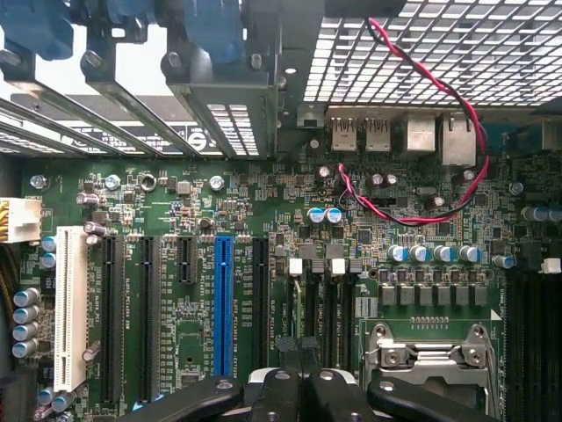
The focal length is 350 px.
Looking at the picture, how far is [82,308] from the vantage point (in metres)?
0.190

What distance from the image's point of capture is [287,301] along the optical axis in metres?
0.194

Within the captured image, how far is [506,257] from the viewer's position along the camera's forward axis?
192 mm

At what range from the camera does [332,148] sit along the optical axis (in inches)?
7.16

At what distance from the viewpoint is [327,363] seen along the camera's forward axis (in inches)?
7.58

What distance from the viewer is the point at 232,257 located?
0.191m

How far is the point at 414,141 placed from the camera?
0.170 metres

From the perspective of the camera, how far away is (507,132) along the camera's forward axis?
0.191 meters

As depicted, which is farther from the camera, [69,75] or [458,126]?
[458,126]

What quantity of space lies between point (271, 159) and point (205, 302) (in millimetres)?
89

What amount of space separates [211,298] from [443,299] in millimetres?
130

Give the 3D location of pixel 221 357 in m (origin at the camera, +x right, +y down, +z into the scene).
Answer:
(-0.032, 0.078, 0.189)

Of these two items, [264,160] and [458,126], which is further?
[264,160]

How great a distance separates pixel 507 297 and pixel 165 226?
200 millimetres

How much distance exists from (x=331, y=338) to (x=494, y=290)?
0.098 meters

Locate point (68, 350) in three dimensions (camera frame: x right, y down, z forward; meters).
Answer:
(-0.111, 0.071, 0.180)

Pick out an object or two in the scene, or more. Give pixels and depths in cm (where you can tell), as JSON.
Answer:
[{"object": "motherboard", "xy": [176, 201], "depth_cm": 19.6}, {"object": "metal CPU socket", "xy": [430, 356], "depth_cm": 19.1}, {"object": "red-and-black wire", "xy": [475, 121]}, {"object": "small capacitors", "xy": [421, 253], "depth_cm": 18.9}]

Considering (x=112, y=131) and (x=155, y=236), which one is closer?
(x=112, y=131)
